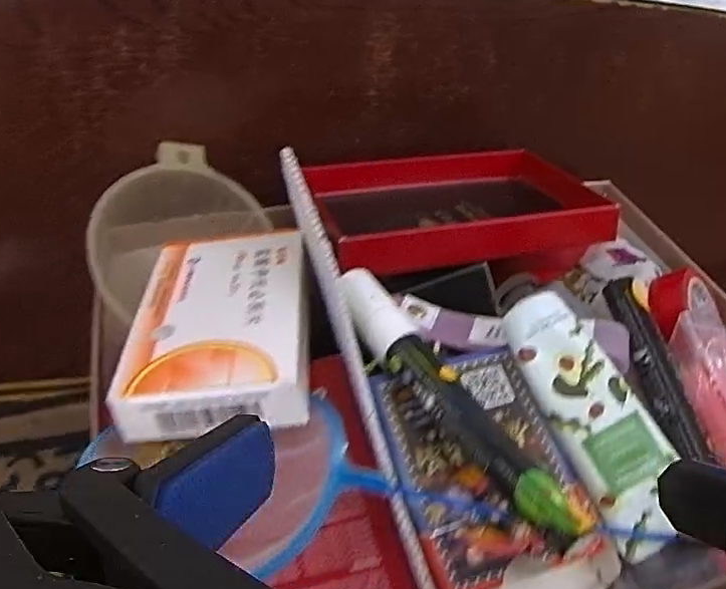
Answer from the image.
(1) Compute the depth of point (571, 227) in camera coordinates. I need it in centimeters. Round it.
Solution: It's about 34 centimeters away.
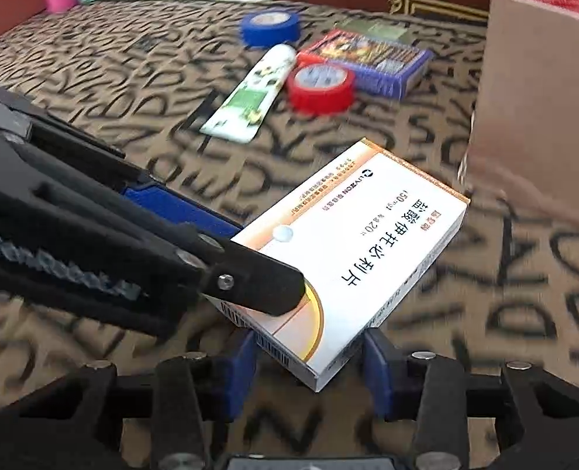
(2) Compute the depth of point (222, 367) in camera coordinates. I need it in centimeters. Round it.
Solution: It's about 10 centimeters away.
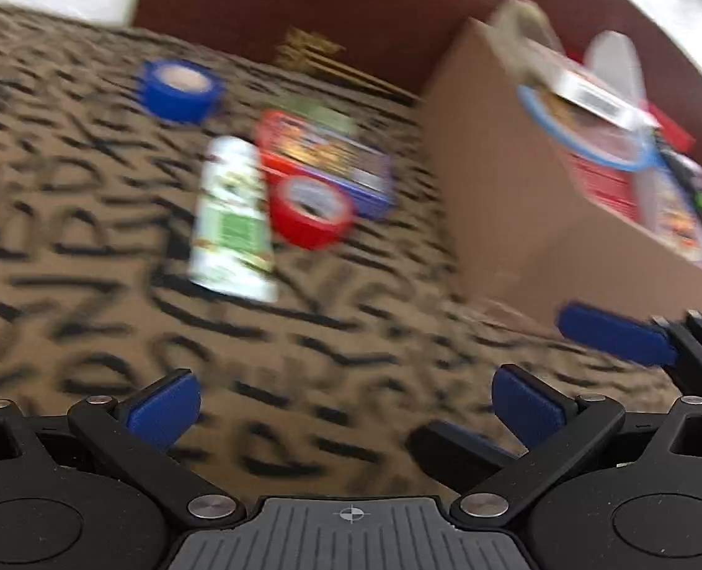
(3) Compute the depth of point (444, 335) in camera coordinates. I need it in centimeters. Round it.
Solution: It's about 27 centimeters away.
